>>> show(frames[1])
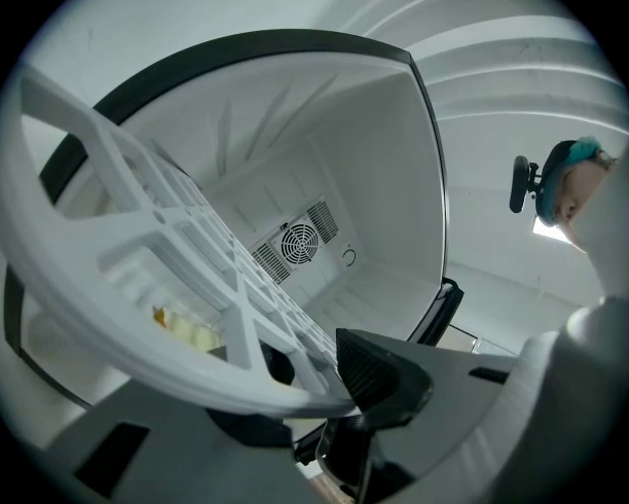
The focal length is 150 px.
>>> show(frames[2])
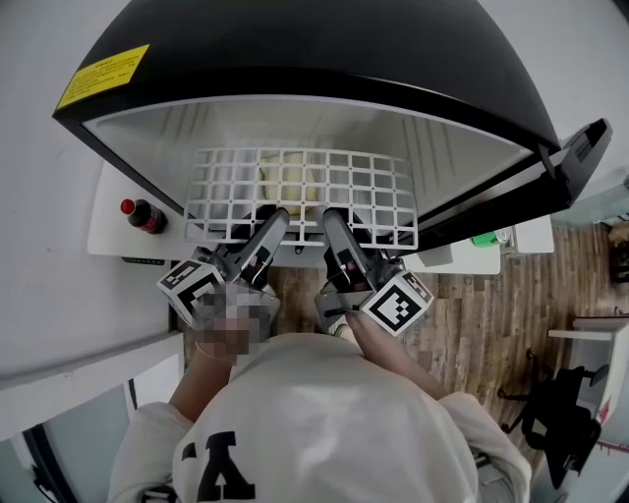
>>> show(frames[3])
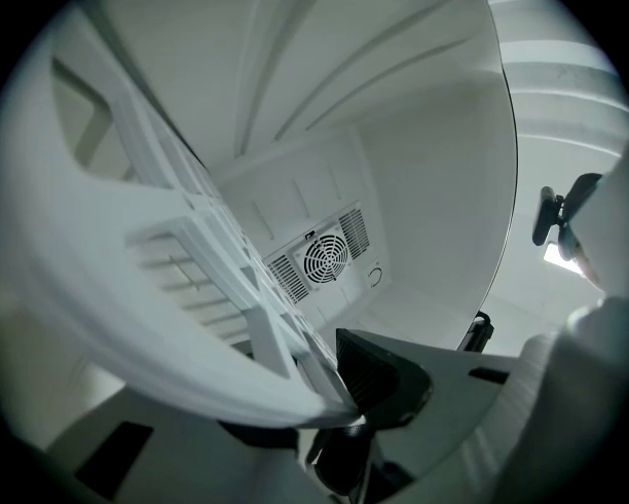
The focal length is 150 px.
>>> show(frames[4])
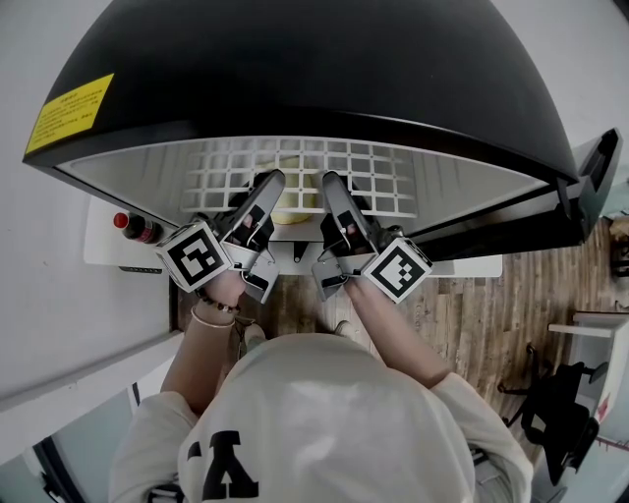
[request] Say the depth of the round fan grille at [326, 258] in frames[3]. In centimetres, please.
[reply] approx. 24.7 centimeters
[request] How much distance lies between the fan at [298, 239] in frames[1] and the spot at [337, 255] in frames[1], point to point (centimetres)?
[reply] approx. 11.5 centimeters
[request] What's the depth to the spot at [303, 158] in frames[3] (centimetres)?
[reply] approx. 18.3 centimeters
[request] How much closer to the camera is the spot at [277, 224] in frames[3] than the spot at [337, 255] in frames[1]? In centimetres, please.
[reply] 17.4 centimeters
